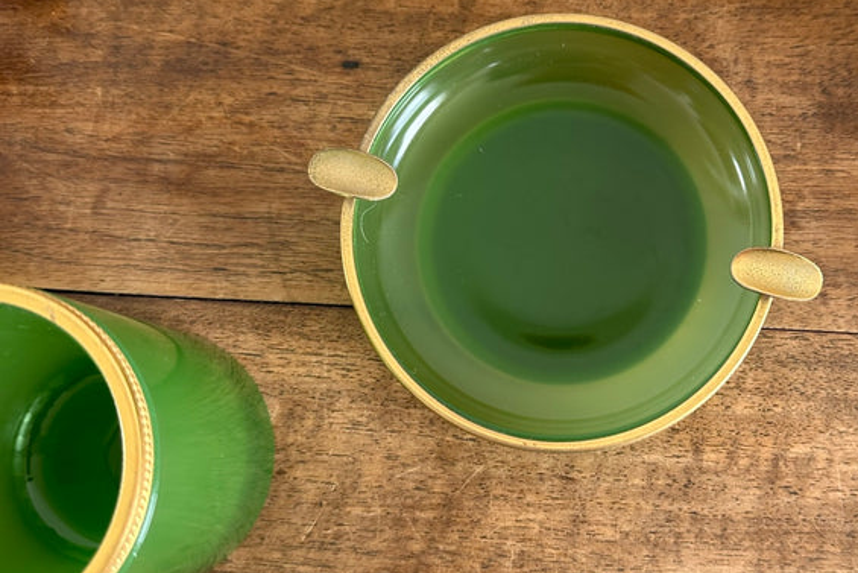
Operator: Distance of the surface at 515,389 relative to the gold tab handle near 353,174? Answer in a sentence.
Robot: The surface at 515,389 lies at a distance from the gold tab handle near 353,174 of about 7.0 cm.
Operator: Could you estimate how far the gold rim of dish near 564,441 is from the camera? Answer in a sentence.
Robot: The depth of the gold rim of dish near 564,441 is 30.9 cm.
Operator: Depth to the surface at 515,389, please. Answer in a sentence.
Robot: The distance between the camera and the surface at 515,389 comes out to 32.7 cm.
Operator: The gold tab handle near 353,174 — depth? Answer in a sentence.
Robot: Judging by eye, the gold tab handle near 353,174 is 30.7 cm from the camera.
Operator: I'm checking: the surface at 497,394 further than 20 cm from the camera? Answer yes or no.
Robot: yes
